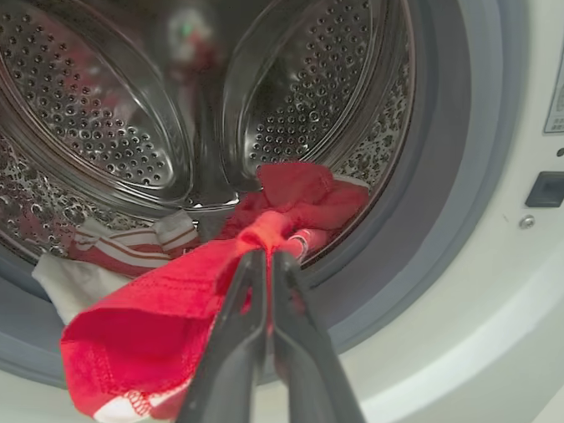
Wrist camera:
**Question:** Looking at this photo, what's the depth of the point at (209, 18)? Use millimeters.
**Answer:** 426 mm.

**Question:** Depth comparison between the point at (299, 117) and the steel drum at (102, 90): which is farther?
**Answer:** The point at (299, 117).

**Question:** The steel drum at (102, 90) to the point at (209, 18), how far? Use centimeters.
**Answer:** 15.3 cm.

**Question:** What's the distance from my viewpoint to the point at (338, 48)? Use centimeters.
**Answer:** 48.4 cm.

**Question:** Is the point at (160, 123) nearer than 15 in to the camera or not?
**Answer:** No.

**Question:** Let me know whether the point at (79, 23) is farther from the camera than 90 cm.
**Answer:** No.

